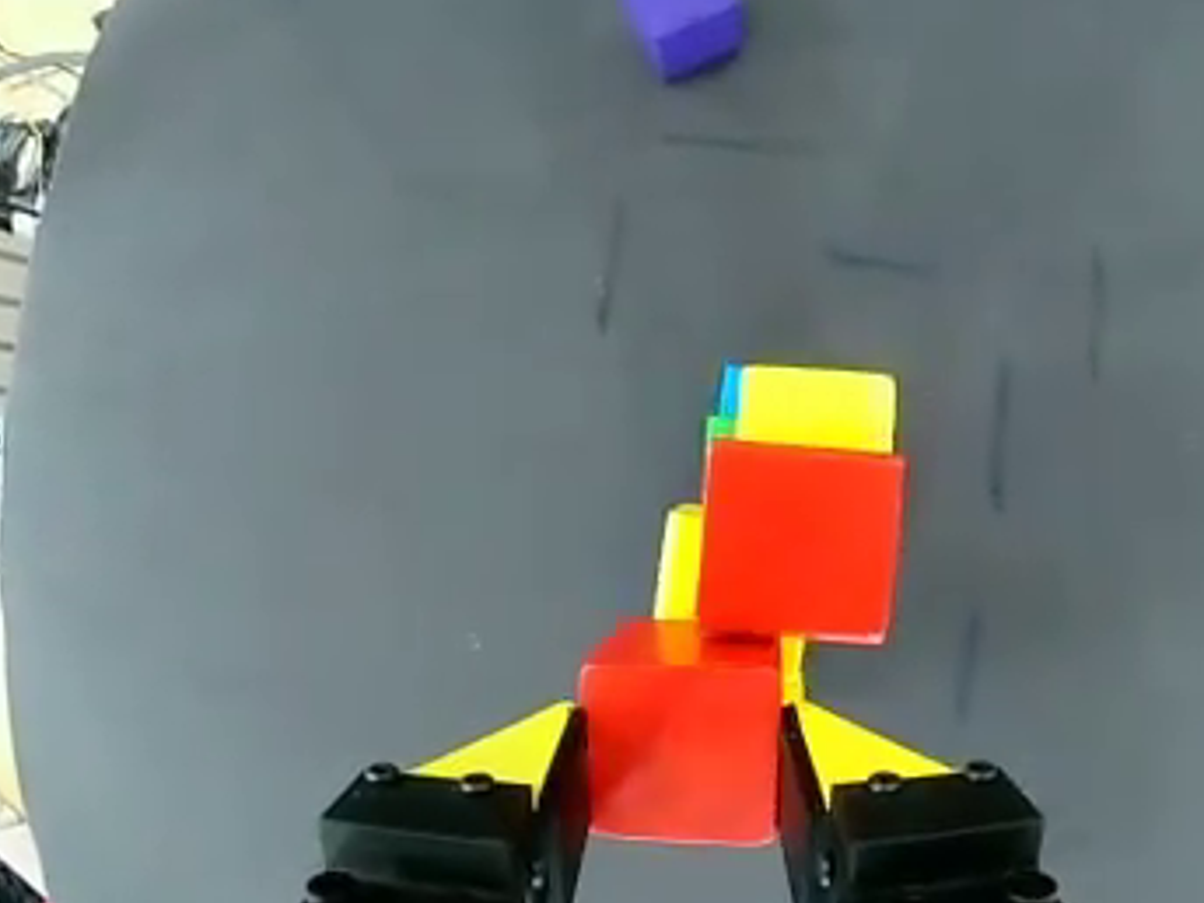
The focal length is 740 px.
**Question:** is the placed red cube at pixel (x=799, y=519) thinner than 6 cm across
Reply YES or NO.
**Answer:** YES

